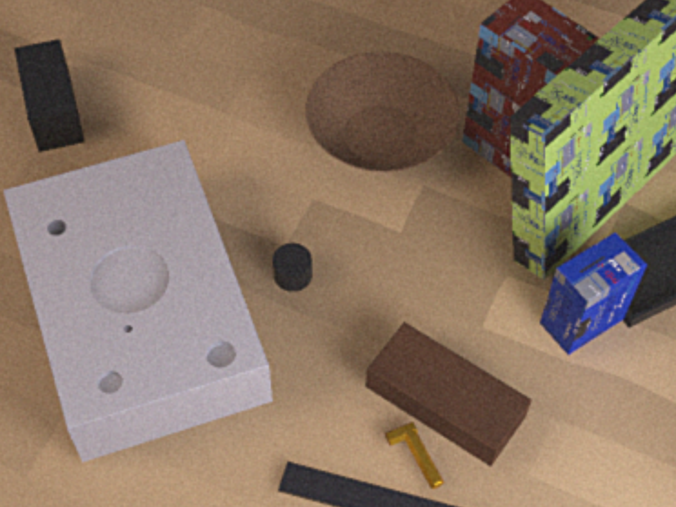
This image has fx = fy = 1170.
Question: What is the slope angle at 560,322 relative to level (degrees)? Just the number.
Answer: 90

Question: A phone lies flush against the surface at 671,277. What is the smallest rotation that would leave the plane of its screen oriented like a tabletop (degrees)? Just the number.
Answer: 0

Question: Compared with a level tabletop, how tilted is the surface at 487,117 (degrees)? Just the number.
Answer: 90

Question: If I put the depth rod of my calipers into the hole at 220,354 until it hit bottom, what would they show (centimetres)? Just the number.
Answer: 0.6

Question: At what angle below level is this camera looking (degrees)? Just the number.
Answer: 57

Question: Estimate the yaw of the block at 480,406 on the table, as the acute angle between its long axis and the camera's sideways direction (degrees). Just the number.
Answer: 35

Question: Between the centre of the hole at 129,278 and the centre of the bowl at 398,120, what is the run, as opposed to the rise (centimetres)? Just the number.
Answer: 22.3

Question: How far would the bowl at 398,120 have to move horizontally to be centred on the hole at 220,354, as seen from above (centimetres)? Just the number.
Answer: 23.0

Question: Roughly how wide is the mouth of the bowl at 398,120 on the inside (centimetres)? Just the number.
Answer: 10.7

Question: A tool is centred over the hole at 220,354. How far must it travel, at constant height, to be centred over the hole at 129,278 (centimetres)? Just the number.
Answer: 8.1

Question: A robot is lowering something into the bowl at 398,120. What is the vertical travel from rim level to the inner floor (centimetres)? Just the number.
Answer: 2.7

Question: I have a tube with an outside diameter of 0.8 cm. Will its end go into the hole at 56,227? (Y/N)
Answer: Y

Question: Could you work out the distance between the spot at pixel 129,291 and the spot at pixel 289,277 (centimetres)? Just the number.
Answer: 10.7

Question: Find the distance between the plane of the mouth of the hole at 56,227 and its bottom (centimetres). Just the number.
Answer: 1.5

